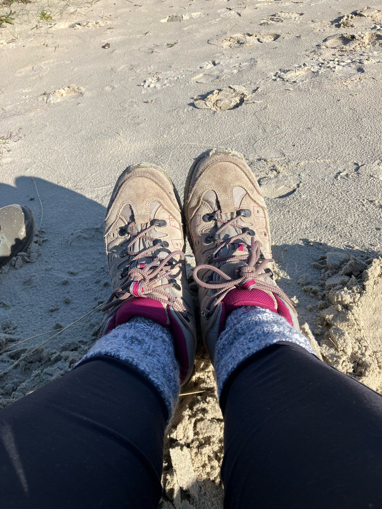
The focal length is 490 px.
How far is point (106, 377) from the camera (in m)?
0.46
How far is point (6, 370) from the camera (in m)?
0.60
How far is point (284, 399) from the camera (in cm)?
41.8
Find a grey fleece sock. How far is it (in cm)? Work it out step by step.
Location: (144, 354)
Edges: (114, 328), (179, 384)
Size in the image = √((179 - 114)² + (384 - 328)²) = 86 px
Actual size ≈ 9.0 cm
Depth = focal length × actual size / size in the image = 490 × 9.0 / 86 = 51.3 cm
